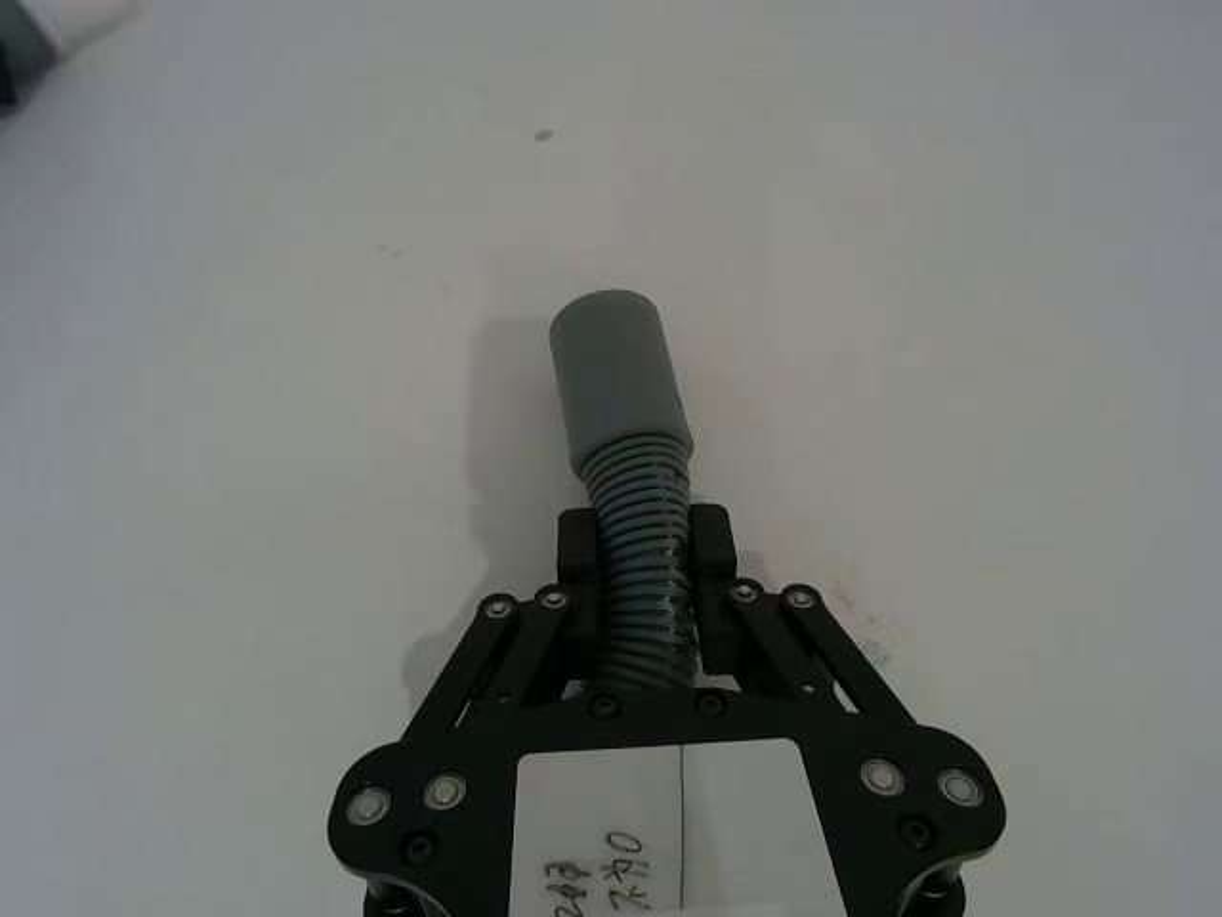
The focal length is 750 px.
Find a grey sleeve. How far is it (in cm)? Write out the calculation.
Pixel: (615, 379)
Edges: (557, 390), (672, 368)
Apparent span = √((672 − 557)² + (390 − 368)²) = 117 px
Real span ≈ 2.8 cm
Distance from the camera = focal length × real span ÷ apparent span = 750 × 2.8 ÷ 117 = 17.9 cm
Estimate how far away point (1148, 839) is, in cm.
15.3
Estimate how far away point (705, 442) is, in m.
0.19
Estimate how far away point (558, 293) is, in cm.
20.4
